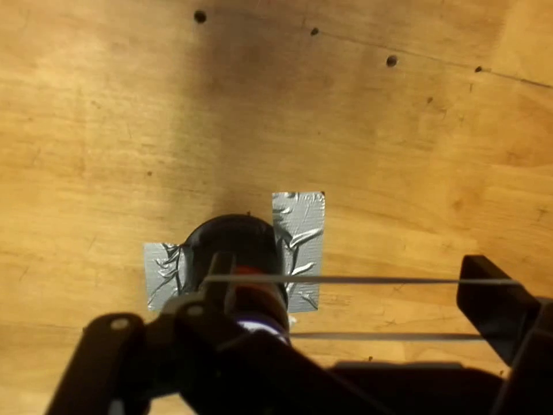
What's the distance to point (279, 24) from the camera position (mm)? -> 328
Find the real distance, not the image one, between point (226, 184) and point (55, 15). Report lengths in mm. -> 179
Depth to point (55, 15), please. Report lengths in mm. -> 308
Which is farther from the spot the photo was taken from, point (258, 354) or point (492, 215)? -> point (492, 215)
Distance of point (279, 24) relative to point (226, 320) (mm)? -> 277
